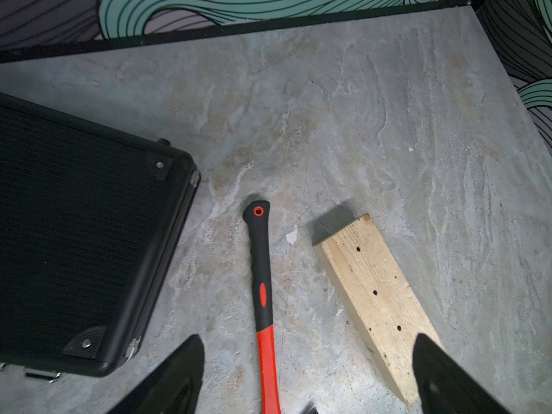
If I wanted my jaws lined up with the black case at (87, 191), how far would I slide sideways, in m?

To be in line with the black case, the fingertips should slide 0.215 m left.

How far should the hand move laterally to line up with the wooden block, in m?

The arm's lateral step to align the jaws with the wooden block is 0.093 m right.

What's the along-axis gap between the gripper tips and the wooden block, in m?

Ignoring sideways offset, the wooden block is ahead of the fingertips along the gripper's pointing direction by 0.139 m.

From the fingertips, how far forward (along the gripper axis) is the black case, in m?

Looking down the gripper's axis, the fingertips are behind the black case by 0.149 m.

